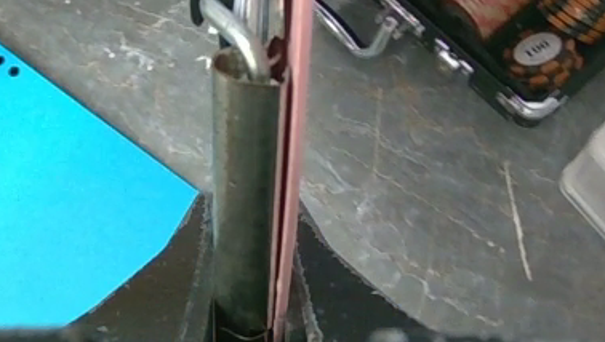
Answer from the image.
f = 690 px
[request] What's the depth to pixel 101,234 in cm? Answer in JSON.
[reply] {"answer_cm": 43.7}
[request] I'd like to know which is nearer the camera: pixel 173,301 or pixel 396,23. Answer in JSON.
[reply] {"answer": "pixel 173,301"}
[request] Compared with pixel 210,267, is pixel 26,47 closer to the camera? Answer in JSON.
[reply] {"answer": false}
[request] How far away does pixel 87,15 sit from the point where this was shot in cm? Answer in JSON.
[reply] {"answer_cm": 49.1}
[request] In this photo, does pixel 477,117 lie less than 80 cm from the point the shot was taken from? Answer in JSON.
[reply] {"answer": true}
